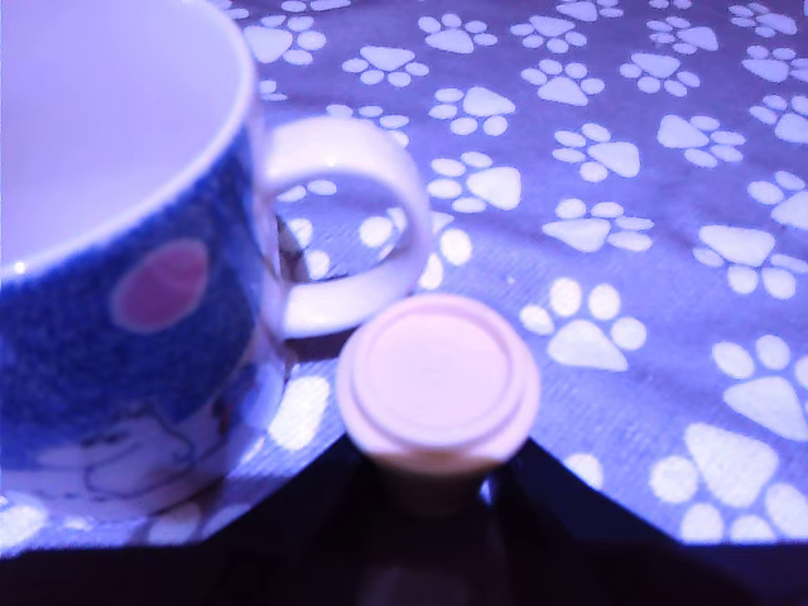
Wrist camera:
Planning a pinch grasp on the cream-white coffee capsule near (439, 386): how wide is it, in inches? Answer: 1.3 inches
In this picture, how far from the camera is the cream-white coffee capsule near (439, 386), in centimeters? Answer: 8.9 centimeters
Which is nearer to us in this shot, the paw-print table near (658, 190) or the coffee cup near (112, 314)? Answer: The coffee cup
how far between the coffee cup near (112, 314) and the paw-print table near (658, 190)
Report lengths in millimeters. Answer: 177 millimeters
